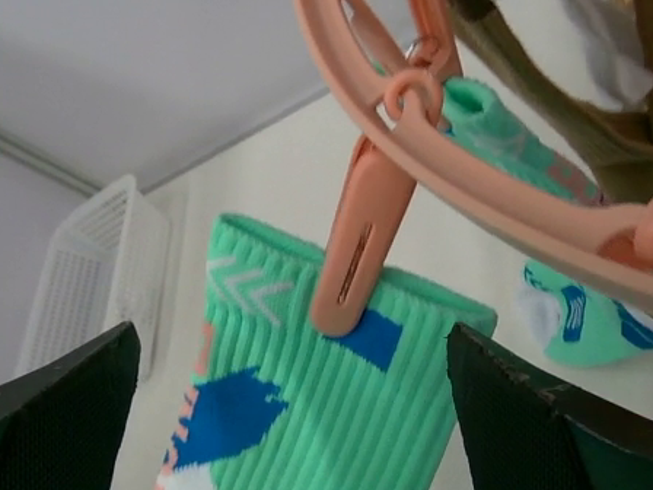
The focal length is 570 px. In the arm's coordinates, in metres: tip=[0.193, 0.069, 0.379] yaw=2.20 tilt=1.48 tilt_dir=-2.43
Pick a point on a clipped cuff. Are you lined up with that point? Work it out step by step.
Clipped cuff: pixel (263, 266)
Going straight down, the gripper lands at: (355, 365)
Offset right in the image: about -0.009 m
Offset up in the image: about 0.022 m
Image right, in the arm's axes = (cos(yaw), sin(yaw)) = (cos(2.20), sin(2.20)) = (-0.589, 0.808)
Image up, in the arm's axes = (-sin(yaw), cos(yaw)) = (-0.808, -0.589)
Move = offset right * image right + offset up * image up = -0.009 * (-0.589, 0.808) + 0.022 * (-0.808, -0.589) = (-0.012, -0.020) m
New position = tip + move = (0.193, 0.069) + (-0.012, -0.020) = (0.181, 0.049) m
Distance to move = sqrt((-0.012)^2 + (-0.020)^2) = 0.023 m
Lined up (within 0.02 m)? 0.023 >= 0.02, so no
